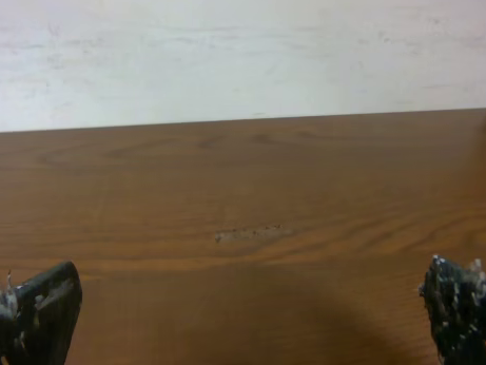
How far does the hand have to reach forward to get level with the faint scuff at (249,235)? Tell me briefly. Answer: Close to 22.4 cm.
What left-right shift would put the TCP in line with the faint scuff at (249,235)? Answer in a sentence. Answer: That's 0.2 cm to the right.
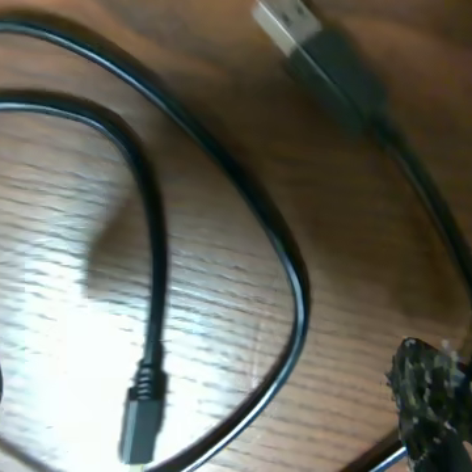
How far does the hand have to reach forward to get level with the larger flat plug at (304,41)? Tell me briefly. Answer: Close to 3.5 cm.
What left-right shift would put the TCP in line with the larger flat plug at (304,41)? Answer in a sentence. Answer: That's 2.6 cm to the right.
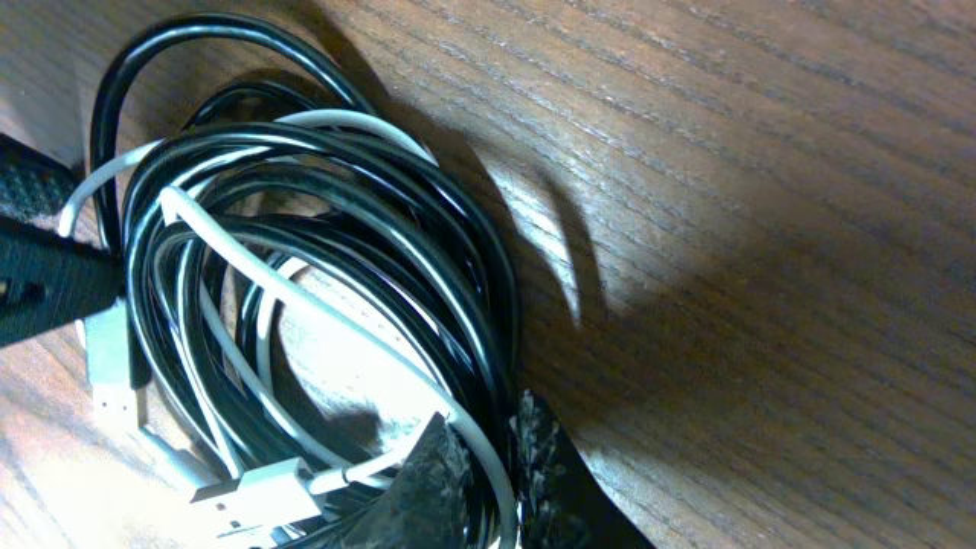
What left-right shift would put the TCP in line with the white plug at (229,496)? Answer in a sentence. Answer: That's 5.4 cm to the left.
